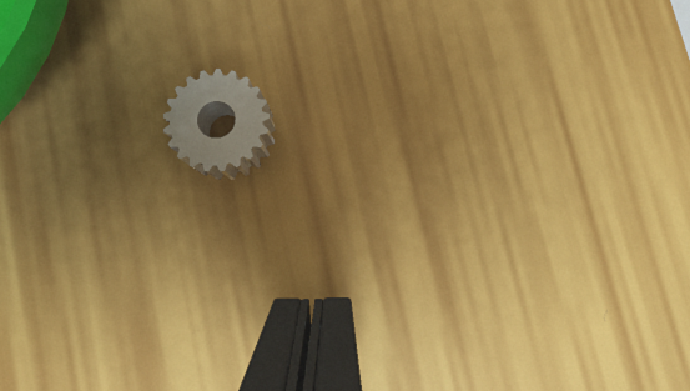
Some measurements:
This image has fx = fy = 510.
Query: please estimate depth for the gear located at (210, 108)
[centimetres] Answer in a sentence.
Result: The estimated depth of the gear located at (210, 108) from the camera is 10.6 cm.
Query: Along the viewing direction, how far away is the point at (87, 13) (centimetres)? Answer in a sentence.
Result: From the lens, the point at (87, 13) is about 11.7 cm away.
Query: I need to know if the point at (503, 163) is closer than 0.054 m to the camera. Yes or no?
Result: No.
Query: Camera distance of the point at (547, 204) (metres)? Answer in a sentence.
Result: In this image, the depth of the point at (547, 204) is roughly 0.111 m.
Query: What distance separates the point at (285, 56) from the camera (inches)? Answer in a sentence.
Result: The camera sees the point at (285, 56) at a depth of 4.5 in.
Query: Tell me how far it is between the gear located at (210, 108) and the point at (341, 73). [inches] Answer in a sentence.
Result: The gear located at (210, 108) and the point at (341, 73) are 1.2 in apart.
